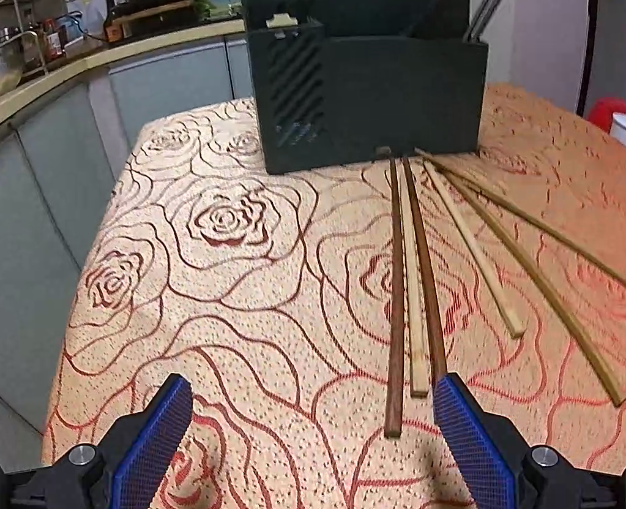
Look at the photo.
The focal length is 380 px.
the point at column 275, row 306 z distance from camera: 0.201 m.
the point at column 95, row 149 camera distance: 0.986 m.
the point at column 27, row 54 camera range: 0.857 m.
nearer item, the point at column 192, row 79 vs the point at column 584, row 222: The point at column 584, row 222.
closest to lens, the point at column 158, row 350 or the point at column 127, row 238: The point at column 158, row 350.
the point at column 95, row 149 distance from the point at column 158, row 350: 1.064 m.
